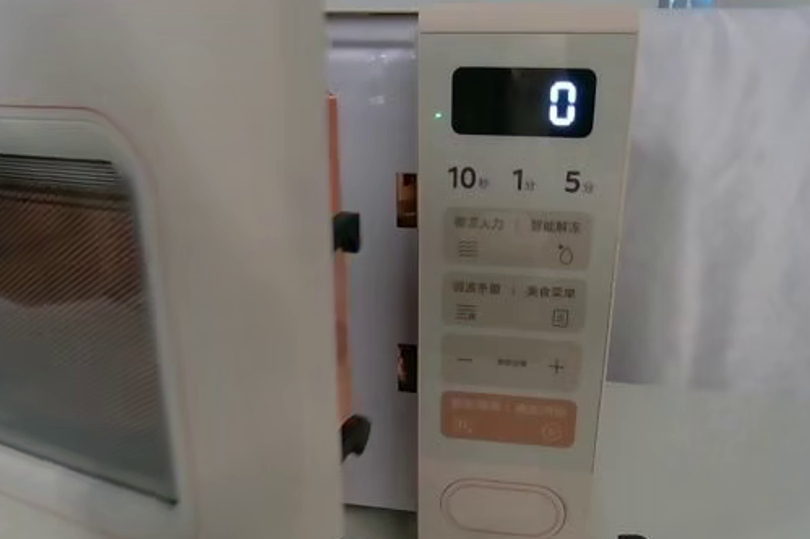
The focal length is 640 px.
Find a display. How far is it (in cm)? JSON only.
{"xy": [497, 101], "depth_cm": 23.5}
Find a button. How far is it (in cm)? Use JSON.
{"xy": [479, 504], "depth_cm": 29.5}
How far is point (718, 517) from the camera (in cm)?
36.6
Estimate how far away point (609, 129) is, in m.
0.233
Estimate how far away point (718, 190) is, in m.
0.560
